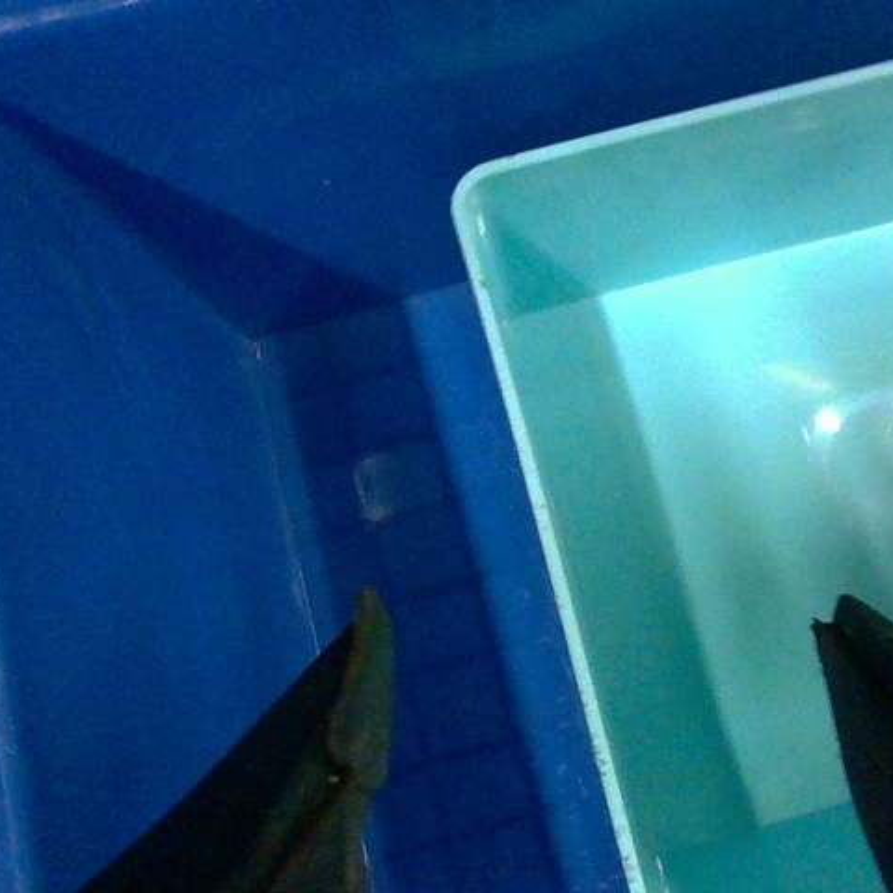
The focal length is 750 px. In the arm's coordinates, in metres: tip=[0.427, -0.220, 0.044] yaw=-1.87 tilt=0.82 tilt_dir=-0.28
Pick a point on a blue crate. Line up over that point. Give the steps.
Blue crate: at (266, 438)
Where the gripper would land: (594, 652)
Offset right in the picture ≈ -0.126 m
Offset up in the picture ≈ 0.092 m
Picture right, in the arm's axes = (cos(yaw), sin(yaw)) = (cos(-1.87), sin(-1.87)) = (-0.295, -0.956)
Picture up, in the arm's axes = (-sin(yaw), cos(yaw)) = (0.956, -0.295)
Move = offset right * picture right + offset up * picture up = -0.126 * (-0.295, -0.956) + 0.092 * (0.956, -0.295) = (0.125, 0.093) m
Goal = tip + move = (0.427, -0.220) + (0.125, 0.093) = (0.552, -0.127) m
Distance to move = sqrt(0.125^2 + 0.093^2) = 0.156 m
Already lined up (within 0.02 m)? 0.156 >= 0.02, so no
